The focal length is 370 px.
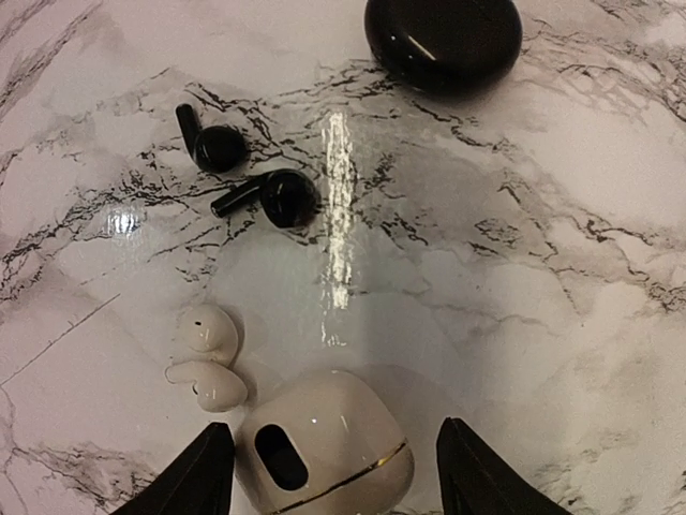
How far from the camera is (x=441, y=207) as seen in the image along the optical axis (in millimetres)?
106

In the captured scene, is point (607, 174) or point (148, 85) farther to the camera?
point (148, 85)

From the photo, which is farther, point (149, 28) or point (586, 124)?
point (149, 28)

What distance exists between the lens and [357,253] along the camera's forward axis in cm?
10.9

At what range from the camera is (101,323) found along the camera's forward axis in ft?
0.40

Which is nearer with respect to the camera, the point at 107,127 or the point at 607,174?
the point at 607,174

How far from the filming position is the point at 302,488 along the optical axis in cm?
7.4

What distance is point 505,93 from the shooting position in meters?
0.10

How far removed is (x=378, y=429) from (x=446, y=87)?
9.3 cm

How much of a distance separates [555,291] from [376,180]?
67 mm

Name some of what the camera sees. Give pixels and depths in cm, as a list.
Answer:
- black round puck-like case (443, 38): 9.0 cm
- cream-white charging case (322, 445): 7.6 cm

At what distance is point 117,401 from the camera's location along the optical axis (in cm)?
12.0

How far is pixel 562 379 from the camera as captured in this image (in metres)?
0.10

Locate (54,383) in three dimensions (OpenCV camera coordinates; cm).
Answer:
(-12.5, 5.7, 12.5)

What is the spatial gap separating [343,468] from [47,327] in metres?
0.14

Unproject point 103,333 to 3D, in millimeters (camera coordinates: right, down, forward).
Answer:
(-89, 30, 121)

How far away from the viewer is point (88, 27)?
0.412ft

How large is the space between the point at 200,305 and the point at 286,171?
4.9 centimetres
